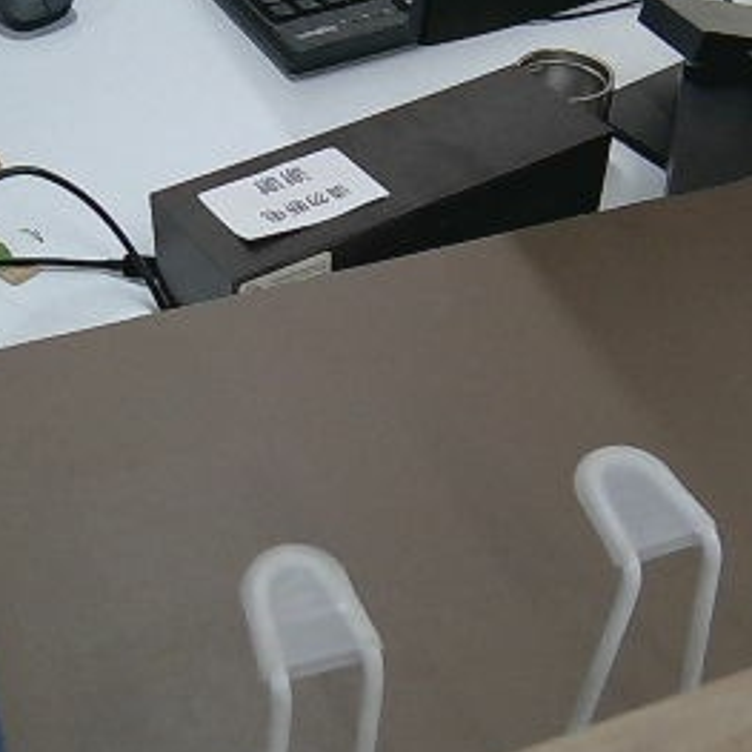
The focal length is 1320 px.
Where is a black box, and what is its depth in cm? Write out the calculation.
Position in the image: (490, 155)
Edges: (156, 233), (604, 126)
Size in the image = √((604 − 156)² + (233 − 126)²) = 461 px
Physical size ≈ 23.6 cm
Distance from the camera = focal length × physical size ÷ size in the image = 1320 × 23.6 ÷ 461 = 67.6 cm
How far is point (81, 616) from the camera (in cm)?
41.6
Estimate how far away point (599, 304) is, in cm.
52.2
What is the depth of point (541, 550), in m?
0.436
